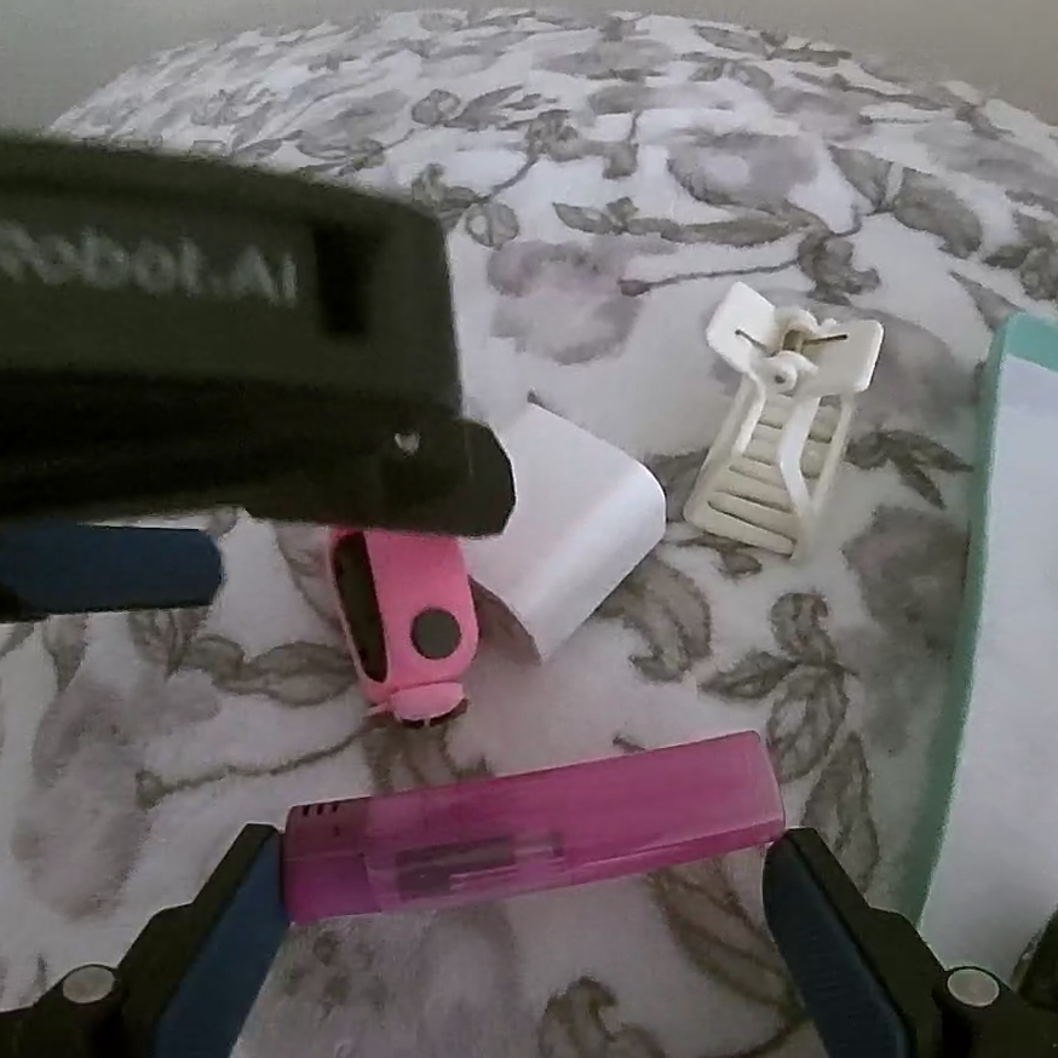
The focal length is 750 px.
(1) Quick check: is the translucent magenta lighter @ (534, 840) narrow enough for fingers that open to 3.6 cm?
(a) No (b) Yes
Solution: (b) Yes
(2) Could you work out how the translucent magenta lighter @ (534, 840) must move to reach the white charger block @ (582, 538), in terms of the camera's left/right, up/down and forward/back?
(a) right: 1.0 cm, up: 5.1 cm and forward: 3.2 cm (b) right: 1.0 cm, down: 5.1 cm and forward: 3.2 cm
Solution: (a) right: 1.0 cm, up: 5.1 cm and forward: 3.2 cm
